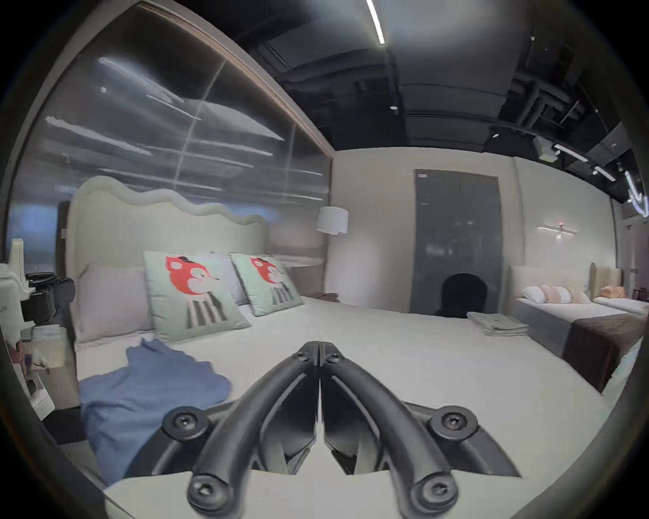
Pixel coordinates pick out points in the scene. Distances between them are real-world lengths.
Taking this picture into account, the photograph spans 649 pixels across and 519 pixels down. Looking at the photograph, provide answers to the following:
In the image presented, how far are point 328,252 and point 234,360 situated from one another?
2684 millimetres

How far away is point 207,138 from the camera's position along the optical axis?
3.429ft

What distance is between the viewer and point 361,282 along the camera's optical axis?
9.500 ft

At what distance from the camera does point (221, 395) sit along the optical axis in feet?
1.05

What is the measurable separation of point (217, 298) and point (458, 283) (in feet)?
6.66

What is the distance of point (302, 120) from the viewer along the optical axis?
208.0 centimetres

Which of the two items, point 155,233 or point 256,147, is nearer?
point 155,233

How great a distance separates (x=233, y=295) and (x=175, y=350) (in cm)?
58.7

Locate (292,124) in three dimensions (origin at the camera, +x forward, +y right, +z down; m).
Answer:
(1.982, -0.401, -1.688)

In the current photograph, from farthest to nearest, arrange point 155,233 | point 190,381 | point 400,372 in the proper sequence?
point 155,233 > point 400,372 > point 190,381

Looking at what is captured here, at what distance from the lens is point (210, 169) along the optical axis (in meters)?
1.13

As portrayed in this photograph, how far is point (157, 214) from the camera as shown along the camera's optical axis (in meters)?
0.79

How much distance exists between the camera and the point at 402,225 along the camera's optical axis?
2.68m

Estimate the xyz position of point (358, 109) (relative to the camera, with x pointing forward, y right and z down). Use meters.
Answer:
(2.943, 0.648, -2.910)

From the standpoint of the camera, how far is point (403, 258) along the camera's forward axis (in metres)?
2.66

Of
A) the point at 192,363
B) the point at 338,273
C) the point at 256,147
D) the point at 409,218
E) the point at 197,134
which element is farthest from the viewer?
the point at 338,273

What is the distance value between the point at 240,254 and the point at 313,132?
2.22m

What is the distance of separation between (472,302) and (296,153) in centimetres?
256.9

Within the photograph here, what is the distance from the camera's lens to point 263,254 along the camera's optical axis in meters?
1.64

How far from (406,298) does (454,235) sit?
117.4 centimetres

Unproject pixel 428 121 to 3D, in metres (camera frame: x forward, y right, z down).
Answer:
(1.917, 1.416, -1.900)

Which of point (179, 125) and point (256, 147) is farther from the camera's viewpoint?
point (256, 147)
